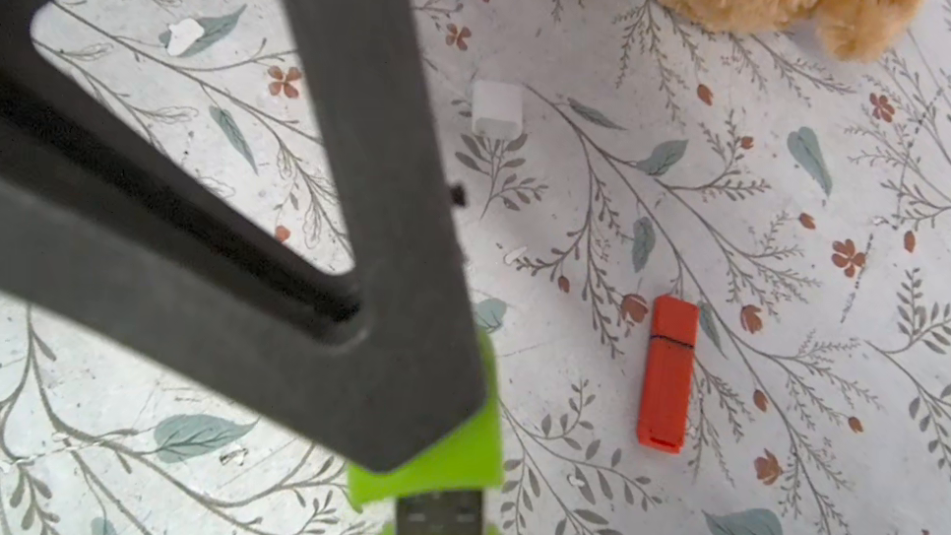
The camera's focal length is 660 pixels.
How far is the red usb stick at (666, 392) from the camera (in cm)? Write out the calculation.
True size ≈ 5.5 cm
Edge pixels: (659, 450), (678, 299)
Size in the image = √((678 − 659)² + (450 − 299)²) = 152 px
Distance = focal length × true size / size in the image = 660 × 5.5 / 152 = 23.9 cm
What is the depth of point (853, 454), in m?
0.272
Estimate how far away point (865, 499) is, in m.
0.268
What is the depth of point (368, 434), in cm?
6.8
